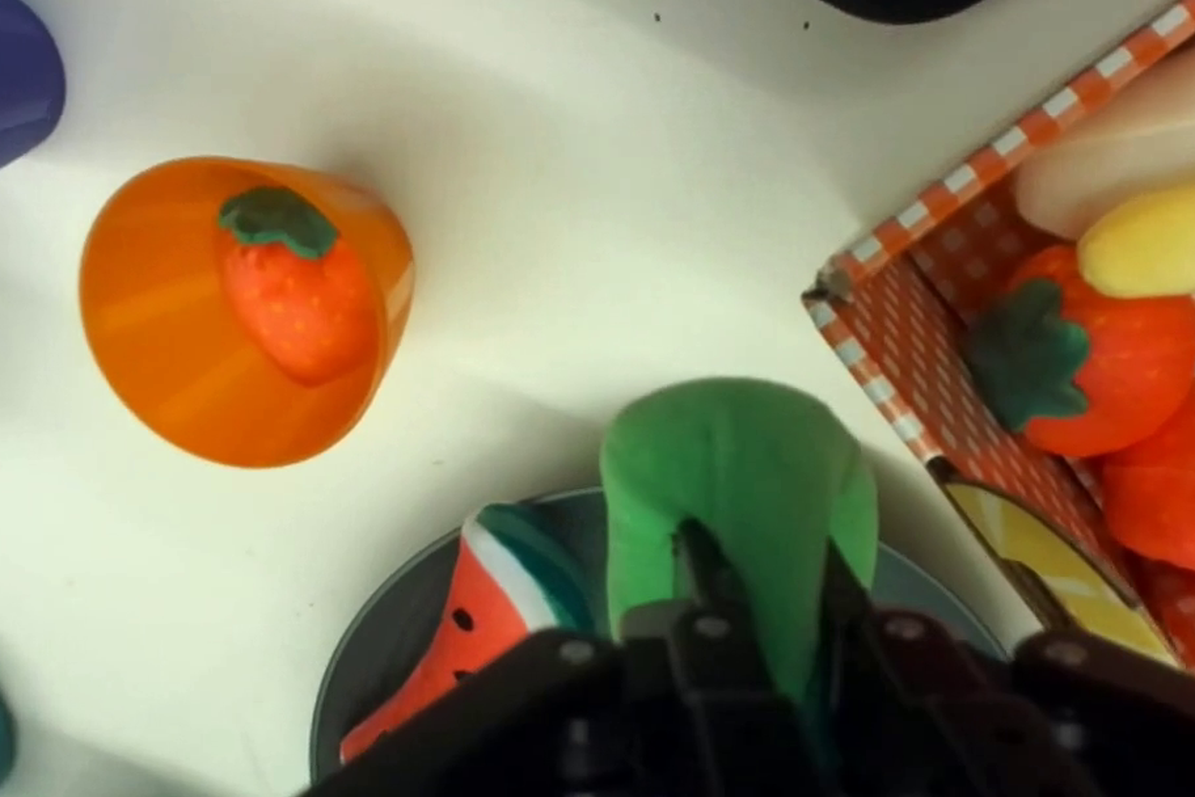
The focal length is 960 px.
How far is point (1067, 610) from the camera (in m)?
0.195
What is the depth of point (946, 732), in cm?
9.9
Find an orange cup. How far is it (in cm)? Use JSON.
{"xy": [191, 374], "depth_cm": 26.0}
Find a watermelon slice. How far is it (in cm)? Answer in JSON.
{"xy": [518, 597], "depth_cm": 27.2}
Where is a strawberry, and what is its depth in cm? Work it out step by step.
Pixel: (290, 269)
Edges: (236, 197), (354, 367)
Span in pixels = √((354 - 236)² + (367 - 197)²) = 207 px
Actual span ≈ 5.3 cm
Distance from the camera = focal length · actual span / span in pixels = 960 · 5.3 / 207 = 24.6 cm
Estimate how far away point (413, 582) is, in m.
0.311
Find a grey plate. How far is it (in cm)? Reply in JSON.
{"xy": [395, 623], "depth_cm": 32.7}
